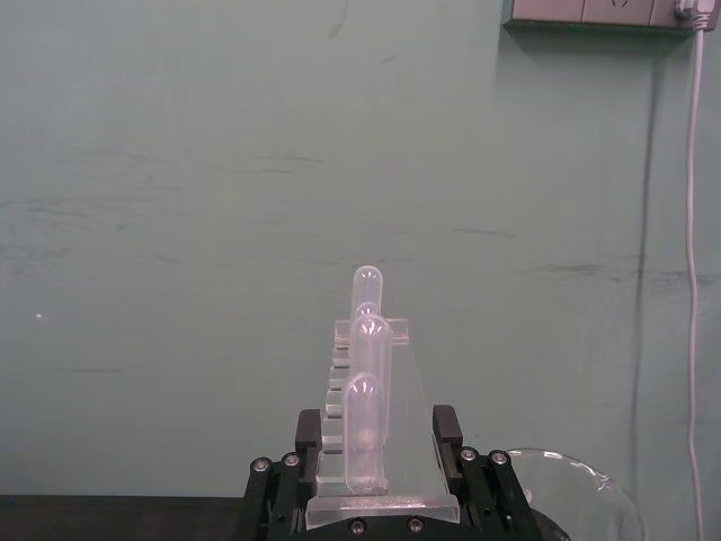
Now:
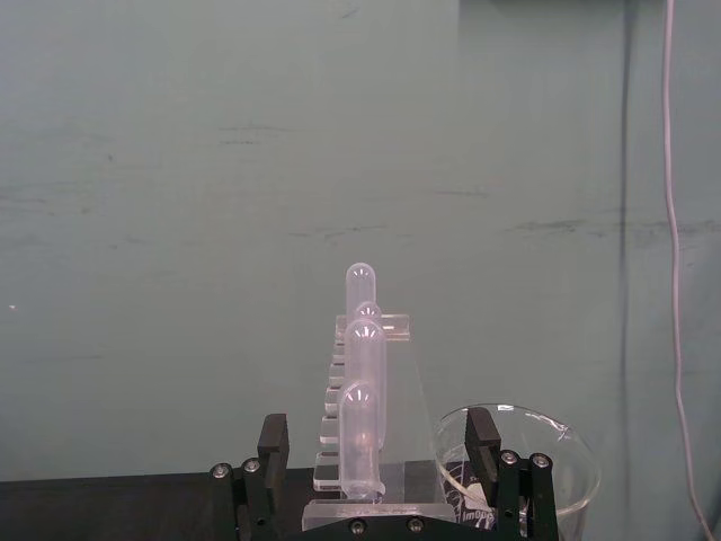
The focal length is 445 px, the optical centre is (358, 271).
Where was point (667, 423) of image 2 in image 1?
[676, 471]
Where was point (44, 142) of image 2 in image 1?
[86, 159]
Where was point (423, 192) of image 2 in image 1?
[449, 229]
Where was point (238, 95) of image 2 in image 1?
[278, 126]
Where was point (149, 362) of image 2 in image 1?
[165, 380]
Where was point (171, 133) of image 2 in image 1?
[210, 158]
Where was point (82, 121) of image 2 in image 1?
[125, 141]
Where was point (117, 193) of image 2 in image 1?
[152, 212]
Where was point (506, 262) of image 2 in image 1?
[526, 301]
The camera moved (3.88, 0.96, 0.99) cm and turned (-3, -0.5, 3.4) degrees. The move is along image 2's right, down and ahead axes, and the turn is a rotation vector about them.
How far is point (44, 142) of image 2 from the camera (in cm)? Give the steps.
Match in image 1: (86, 159)
Lens distortion: small
Without the rotation = (86, 159) rotated by (3, 0.5, -3.4) degrees = (81, 151)
Parallax in x = 81 − 44 = 37 px
Pixels from centre = 81 − 358 = -277 px
Depth = (focal length × move right − pixels from centre × move ahead) / parallax = (445 × 3.88 − (-277) × 0.99) / 37 = (1726.6 − (-274.23)) / 37 = 2000.83 / 37 = 54.1 cm
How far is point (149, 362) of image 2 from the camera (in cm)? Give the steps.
Match in image 1: (165, 380)
Lens distortion: small
Without the rotation = (165, 380) rotated by (3, 0.5, -3.4) degrees = (178, 366)
Parallax in x = 178 − 149 = 29 px
Pixels from centre = 178 − 358 = -180 px
Depth = (focal length × move right − pixels from centre × move ahead) / parallax = (445 × 3.88 − (-180) × 0.99) / 29 = (1726.6 − (-178.2)) / 29 = 1904.8 / 29 = 65.7 cm
